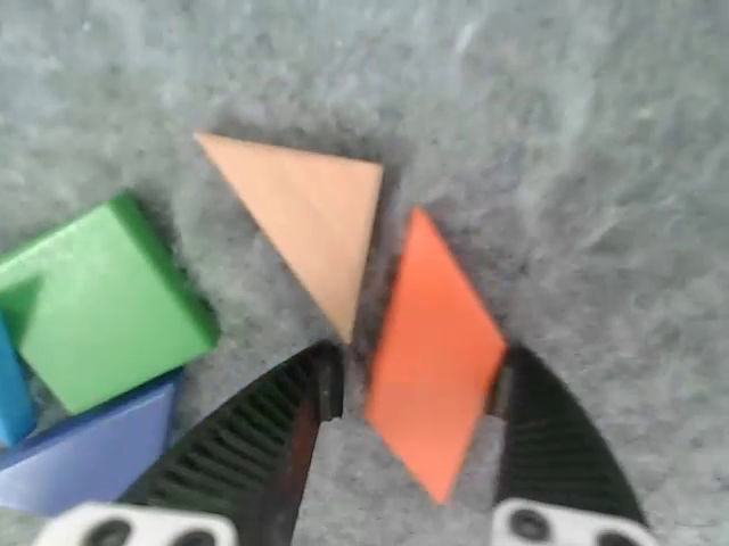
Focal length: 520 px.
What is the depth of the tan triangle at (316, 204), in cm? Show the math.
Real span ≈ 2.4 cm
Edges: (269, 240), (374, 163)
Span in pixels = √((374 - 269)² + (240 - 163)²) = 130 px
Depth = focal length · real span / span in pixels = 520 · 2.4 / 130 = 9.6 cm
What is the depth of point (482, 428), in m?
0.12
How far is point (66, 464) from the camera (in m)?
0.12
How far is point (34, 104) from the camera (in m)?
0.09
